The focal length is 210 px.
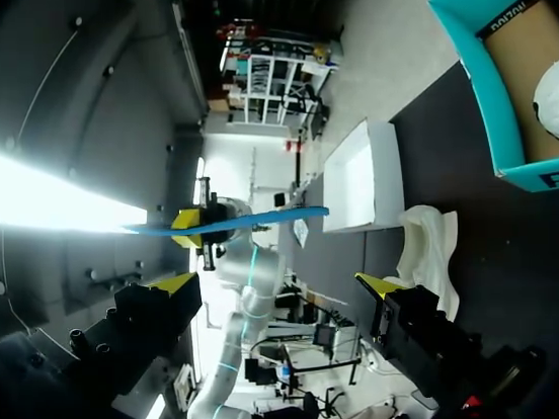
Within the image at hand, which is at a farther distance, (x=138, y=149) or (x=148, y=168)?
(x=148, y=168)

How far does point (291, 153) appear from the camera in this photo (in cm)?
522.8

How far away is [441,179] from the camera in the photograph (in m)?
0.357

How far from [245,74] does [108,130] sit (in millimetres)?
2661

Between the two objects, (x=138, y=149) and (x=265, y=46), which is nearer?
(x=265, y=46)

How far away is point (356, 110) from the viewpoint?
2320mm

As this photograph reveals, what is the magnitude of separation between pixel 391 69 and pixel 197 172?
459.7 cm

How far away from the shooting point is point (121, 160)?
2708 mm

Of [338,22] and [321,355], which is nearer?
[321,355]

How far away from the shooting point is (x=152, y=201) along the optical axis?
4.059 meters

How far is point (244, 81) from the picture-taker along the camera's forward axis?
381.2 cm

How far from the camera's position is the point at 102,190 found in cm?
232.1

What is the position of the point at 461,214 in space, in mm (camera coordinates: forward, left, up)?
(299, -345, -13)

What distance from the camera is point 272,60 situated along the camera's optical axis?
2.756m

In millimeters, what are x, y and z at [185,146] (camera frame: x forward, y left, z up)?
(4929, 2384, 1594)

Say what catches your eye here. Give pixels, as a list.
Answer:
- teal shoebox (479, 75)
- insole (227, 226)

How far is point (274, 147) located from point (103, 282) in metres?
4.676

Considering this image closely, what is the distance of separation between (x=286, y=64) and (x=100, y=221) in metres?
3.887
